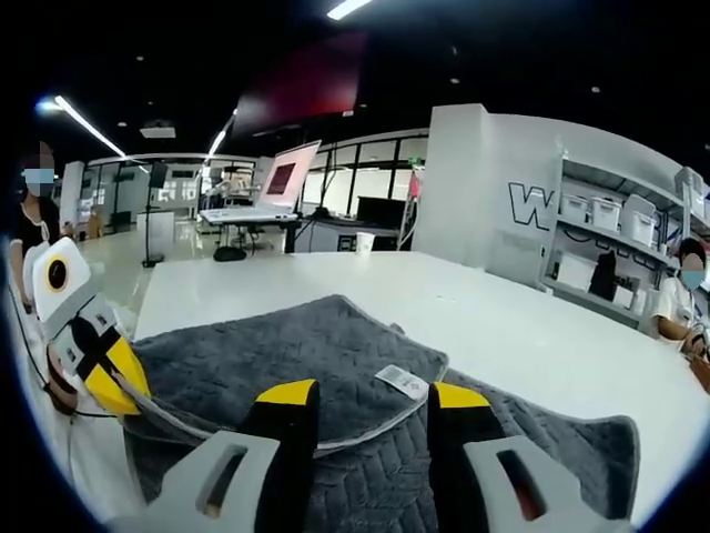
<question>which one is more distant the spot at pixel (388, 159) or the spot at pixel (267, 132)</question>
<answer>spot at pixel (388, 159)</answer>
<question>From the camera's point of view, which is nearer: the spot at pixel (497, 456) or the spot at pixel (170, 282)?</question>
<answer>spot at pixel (497, 456)</answer>
<question>Based on this photo, what's the distance between the spot at pixel (388, 159) and the spot at pixel (267, 132), in mm? Number only.</question>
<answer>3582</answer>
<question>As seen in the photo, which lies farther from the camera: the spot at pixel (459, 112) or the spot at pixel (332, 269)?</question>
<answer>spot at pixel (459, 112)</answer>
<question>Straight-line distance, the spot at pixel (459, 112) to the spot at pixel (497, 456), in mm? Number only.</question>
<answer>3187</answer>
<question>How much distance separates the camera from the spot at pixel (333, 234), in mm? Number only.</question>
<answer>2384</answer>
